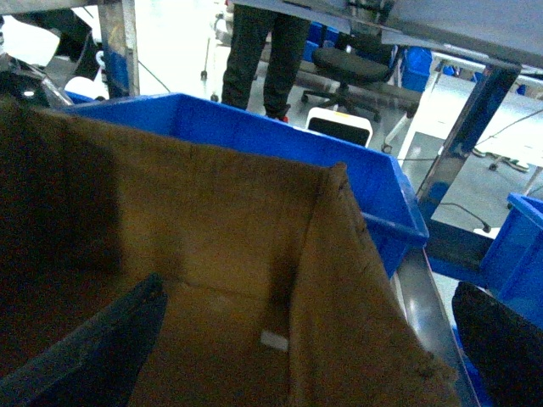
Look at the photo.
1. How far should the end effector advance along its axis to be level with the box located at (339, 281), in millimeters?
About 107 millimeters along the axis.
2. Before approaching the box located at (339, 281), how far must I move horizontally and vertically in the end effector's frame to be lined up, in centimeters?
Move the gripper 3.3 centimeters to the right and 9.4 centimeters down.
